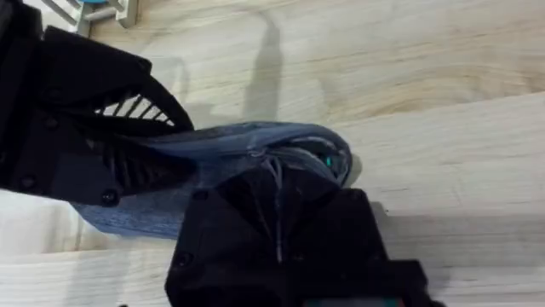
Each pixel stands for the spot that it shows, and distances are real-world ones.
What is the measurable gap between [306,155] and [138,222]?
0.470ft

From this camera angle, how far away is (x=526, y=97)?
8.92 inches

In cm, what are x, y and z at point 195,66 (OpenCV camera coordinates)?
(-8.4, -8.6, 32.5)

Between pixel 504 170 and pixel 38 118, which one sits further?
pixel 504 170

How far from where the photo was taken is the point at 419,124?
24.2 cm

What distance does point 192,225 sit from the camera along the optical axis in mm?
150

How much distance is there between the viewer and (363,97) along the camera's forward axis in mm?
262

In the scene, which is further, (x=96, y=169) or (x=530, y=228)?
(x=530, y=228)

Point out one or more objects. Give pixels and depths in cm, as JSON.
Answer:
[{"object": "pens", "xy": [328, 160], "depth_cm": 21.0}, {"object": "bag", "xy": [230, 149], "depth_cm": 19.9}]

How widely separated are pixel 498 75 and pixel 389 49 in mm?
84

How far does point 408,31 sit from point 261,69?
5.31 inches

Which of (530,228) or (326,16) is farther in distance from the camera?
(326,16)

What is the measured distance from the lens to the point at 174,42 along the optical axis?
344mm

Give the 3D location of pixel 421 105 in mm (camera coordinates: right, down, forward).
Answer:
(115, -35, 246)

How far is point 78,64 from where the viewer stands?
16.3 centimetres

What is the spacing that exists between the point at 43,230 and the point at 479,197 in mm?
389

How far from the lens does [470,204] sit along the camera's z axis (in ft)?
0.70

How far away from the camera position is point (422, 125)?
0.790ft
